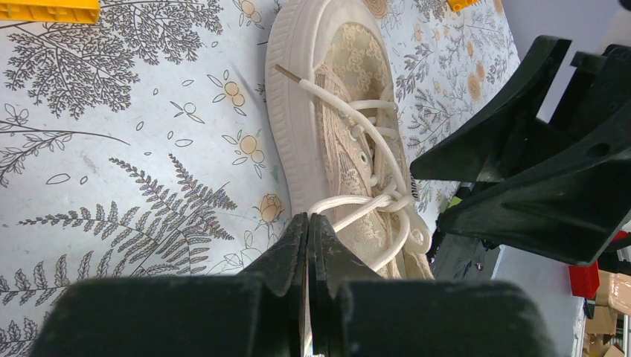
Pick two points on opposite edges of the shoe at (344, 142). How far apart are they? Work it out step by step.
Real span ≈ 8.5 cm
Edge pixels: (280, 158), (397, 130)
Apparent span = √((397 - 280)² + (158 - 130)²) = 120 px
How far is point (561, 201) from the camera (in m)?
0.167
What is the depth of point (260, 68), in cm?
21.9
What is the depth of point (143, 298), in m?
0.032
